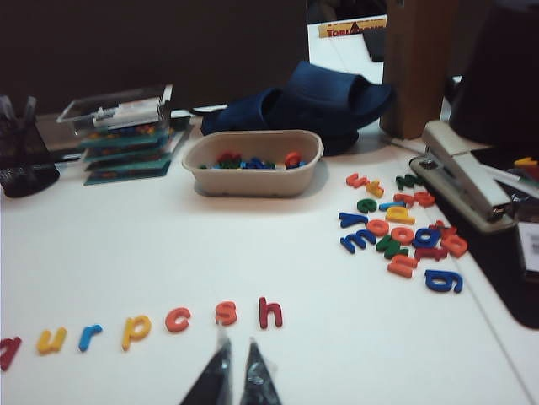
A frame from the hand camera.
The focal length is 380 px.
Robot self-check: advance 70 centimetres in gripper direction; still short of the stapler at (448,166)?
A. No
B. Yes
A
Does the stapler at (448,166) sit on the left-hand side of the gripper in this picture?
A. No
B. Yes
A
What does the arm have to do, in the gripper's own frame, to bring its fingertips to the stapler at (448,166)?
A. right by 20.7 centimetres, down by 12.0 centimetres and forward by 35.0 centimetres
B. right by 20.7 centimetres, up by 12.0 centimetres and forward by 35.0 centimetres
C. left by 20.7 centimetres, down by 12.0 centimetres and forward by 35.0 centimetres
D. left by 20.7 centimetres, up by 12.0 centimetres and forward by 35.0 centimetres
A
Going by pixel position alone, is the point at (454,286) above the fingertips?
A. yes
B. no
A
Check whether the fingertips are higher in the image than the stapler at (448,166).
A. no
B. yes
A
